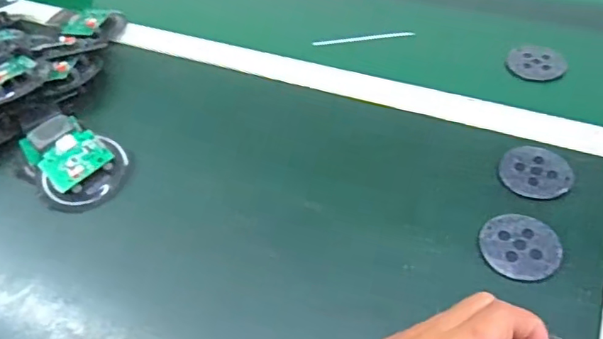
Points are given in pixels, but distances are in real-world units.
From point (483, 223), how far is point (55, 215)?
0.406 m

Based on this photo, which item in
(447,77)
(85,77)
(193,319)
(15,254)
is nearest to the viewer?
(193,319)

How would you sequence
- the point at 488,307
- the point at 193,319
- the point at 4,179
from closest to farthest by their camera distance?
the point at 488,307
the point at 193,319
the point at 4,179

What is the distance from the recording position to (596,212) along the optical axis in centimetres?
44.5

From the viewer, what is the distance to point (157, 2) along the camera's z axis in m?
1.004

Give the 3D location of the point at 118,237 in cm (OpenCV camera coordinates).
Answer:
(-17.2, 6.4, 48.4)

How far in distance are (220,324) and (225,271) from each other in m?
0.048

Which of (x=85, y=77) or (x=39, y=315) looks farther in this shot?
(x=85, y=77)

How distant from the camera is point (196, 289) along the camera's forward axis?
1.447ft

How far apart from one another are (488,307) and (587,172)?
236 millimetres

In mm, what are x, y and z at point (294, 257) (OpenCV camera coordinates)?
(-7, 79, 458)

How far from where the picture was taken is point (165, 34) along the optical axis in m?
0.719

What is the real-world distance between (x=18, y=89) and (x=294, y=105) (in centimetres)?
30.8

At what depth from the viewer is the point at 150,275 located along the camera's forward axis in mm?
452

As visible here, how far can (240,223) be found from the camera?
19.41 inches

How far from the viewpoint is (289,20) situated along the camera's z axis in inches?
41.23

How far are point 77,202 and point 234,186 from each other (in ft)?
0.511

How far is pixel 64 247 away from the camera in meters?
0.483

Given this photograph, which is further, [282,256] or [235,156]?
[235,156]

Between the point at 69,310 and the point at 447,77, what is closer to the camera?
the point at 69,310

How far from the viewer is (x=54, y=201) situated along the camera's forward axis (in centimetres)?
50.9

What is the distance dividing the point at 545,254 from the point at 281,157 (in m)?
0.277

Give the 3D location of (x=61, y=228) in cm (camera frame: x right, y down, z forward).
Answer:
(-23.3, 5.7, 49.7)
